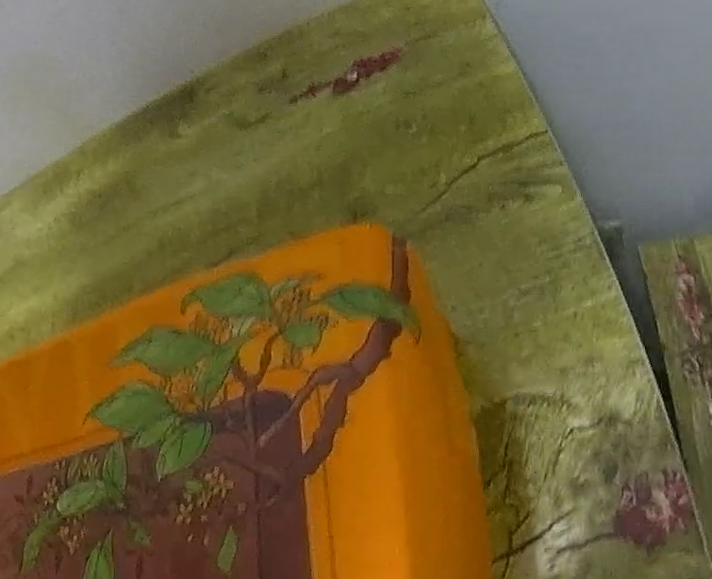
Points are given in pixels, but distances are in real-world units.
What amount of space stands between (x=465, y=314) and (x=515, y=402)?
4.3cm

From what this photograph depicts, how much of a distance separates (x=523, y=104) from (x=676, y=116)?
275 millimetres

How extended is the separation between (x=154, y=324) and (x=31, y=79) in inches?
11.65

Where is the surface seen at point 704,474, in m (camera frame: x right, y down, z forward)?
(0.269, 0.132, 0.481)

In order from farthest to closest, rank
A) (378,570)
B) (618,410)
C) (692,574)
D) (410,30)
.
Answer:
1. (410,30)
2. (618,410)
3. (692,574)
4. (378,570)

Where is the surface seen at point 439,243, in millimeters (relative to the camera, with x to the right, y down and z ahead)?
(35, -19, 293)

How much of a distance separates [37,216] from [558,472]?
37.9 cm

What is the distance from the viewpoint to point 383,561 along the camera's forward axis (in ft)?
0.500

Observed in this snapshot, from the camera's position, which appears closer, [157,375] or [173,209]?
[157,375]

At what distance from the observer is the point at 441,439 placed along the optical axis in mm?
181

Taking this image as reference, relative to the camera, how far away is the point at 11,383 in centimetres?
23.2

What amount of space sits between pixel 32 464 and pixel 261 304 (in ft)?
0.321

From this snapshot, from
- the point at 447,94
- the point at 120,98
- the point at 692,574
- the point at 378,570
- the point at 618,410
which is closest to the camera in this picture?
the point at 378,570

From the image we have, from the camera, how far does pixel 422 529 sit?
6.31 inches

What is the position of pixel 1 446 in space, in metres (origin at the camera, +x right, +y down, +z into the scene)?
(-0.125, 0.051, 0.222)

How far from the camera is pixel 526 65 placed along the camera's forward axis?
470mm

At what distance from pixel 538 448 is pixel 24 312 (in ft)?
1.032

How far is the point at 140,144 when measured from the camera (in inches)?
16.99

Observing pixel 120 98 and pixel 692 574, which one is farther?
pixel 120 98

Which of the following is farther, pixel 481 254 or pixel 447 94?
pixel 447 94

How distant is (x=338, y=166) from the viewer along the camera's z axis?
0.342m

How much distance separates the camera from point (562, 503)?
21.8 centimetres

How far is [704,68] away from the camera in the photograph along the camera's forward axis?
477 mm
